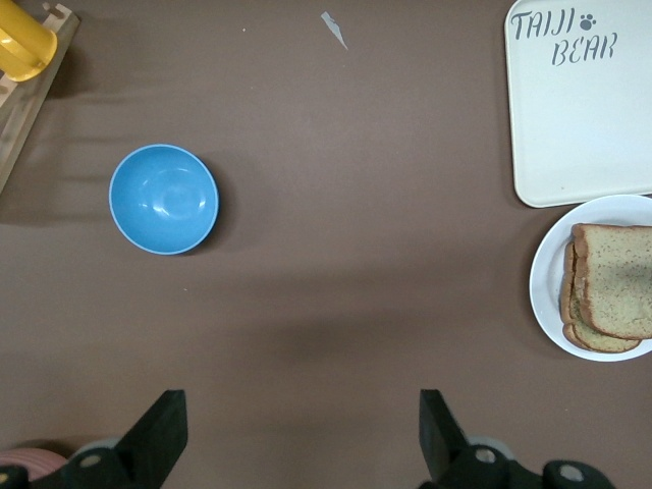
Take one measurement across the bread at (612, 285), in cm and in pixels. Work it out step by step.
Physical span ~ 13.6 cm
Edges: (612, 225), (612, 335)
Span in the image = 335 - 225 = 110 px
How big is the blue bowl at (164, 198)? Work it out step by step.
Physical span ~ 13.4 cm
Edges: (123, 159), (203, 239)
Span in the image = sqrt((203 - 123)**2 + (239 - 159)**2) = 113 px
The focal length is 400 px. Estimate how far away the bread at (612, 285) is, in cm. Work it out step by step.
Depth = focal length * physical span / span in the image = 400 * 13.6 / 110 = 49.5 cm
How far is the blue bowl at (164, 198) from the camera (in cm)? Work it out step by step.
Depth = focal length * physical span / span in the image = 400 * 13.4 / 113 = 47.4 cm
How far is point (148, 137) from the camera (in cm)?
52.0
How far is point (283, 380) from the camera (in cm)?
56.1
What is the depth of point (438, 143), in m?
0.517
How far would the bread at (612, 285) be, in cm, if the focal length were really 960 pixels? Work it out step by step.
Depth = focal length * physical span / span in the image = 960 * 13.6 / 110 = 118.7 cm
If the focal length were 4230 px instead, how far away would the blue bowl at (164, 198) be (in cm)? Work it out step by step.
Depth = focal length * physical span / span in the image = 4230 * 13.4 / 113 = 501.6 cm
